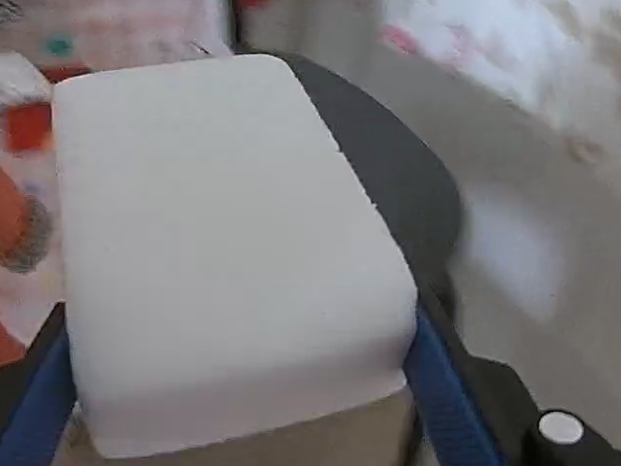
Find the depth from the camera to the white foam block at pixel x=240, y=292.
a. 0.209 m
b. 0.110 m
b
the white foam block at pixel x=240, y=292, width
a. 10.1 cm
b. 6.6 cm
b
